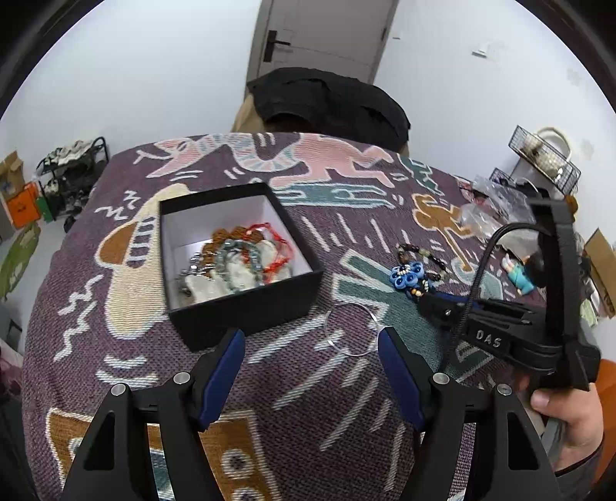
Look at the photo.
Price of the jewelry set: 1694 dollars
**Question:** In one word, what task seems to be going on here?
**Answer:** Tidying

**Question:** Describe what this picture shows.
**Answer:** A gripper is held over a table with a patterned purple cloth, where an open black box of jewelry sits near a few loose bracelets, while a hand holds another gripper at the right.

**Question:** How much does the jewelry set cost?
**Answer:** The jewelry set costs 1694 dollars.

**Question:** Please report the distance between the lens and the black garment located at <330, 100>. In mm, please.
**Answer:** 529 mm from the camera.

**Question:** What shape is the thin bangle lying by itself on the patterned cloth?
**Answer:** The thin bangle is round, like a ring.

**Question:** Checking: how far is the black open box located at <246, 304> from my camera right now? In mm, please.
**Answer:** Approximately 141 mm.

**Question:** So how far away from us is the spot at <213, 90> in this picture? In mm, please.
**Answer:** Somewhere near 1096 mm.

